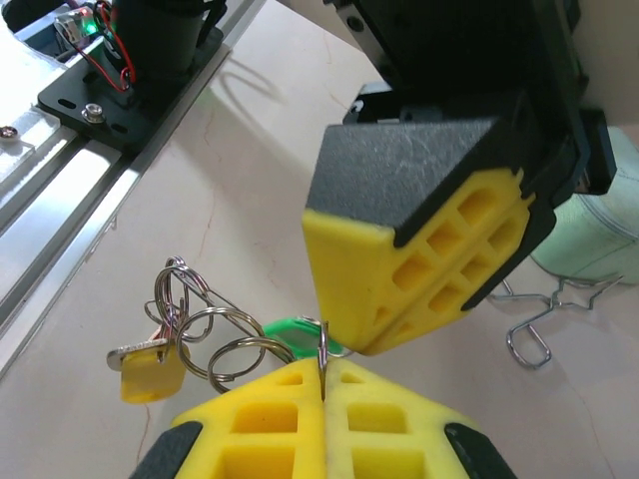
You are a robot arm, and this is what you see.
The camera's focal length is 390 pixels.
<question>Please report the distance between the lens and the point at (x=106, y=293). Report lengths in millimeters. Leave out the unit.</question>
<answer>213</answer>
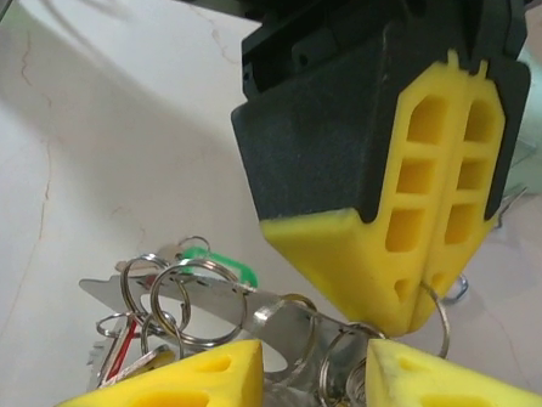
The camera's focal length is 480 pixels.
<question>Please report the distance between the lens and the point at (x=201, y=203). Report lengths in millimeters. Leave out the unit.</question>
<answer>301</answer>
